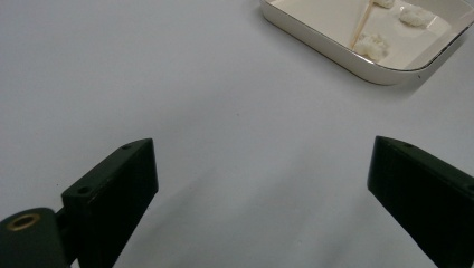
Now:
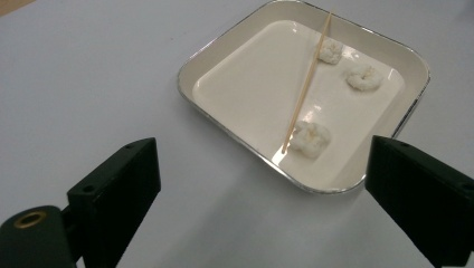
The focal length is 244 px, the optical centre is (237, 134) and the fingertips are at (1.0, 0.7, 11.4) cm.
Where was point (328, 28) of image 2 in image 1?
out of view
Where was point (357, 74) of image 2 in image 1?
[411, 11]
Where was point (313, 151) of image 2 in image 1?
[378, 50]
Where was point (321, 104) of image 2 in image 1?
[378, 30]
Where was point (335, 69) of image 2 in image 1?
[389, 12]
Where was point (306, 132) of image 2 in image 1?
[371, 39]
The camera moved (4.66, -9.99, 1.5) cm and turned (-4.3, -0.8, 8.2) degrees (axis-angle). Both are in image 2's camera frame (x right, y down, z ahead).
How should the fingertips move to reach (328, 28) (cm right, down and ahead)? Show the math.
Match in image 1: out of view, so can't triangulate
Depth ≈ 22.1 cm
Right of the camera = (x - centre x) · depth / focal length = (328 - 237) · 22.1 / 244 = 8.2 cm
Down from the camera = (y - centre y) · depth / focal length = (28 - 134) · 22.1 / 244 = -9.6 cm
From the fingertips = (right, down, depth) - fingertips = (8.2, -9.6, 22.1) - (1.0, 0.7, 11.4) = (7.2, -10.3, 10.7) cm
Between the fingers? no
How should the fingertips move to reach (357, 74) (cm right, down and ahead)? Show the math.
Match in image 1: (411, 11)
Lens distortion: small
Without the rotation = (411, 11) rotated by (4.3, 0.8, -8.2) degrees = (403, -40)
Shift in y = -40 - 74 = -114 px
Pixels from centre = -40 - 134 = -174 px
Depth = (focal length · move down - pixels from centre · move ahead) / shift = (244 · (-9.99) - (-174) · 1.5) / (-114) = (-2437.56 - (-261)) / (-114) = -2176.56 / (-114) = 19.1 cm
Right of the camera = (x - centre x) · depth / focal length = (357 - 237) · 19.1 / 244 = 9.4 cm
Down from the camera = (y - centre y) · depth / focal length = (74 - 134) · 19.1 / 244 = -4.7 cm
From the fingertips = (right, down, depth) - fingertips = (9.4, -4.7, 19.1) - (1.0, 0.7, 11.4) = (8.4, -5.4, 7.7) cm
Between the fingers? no
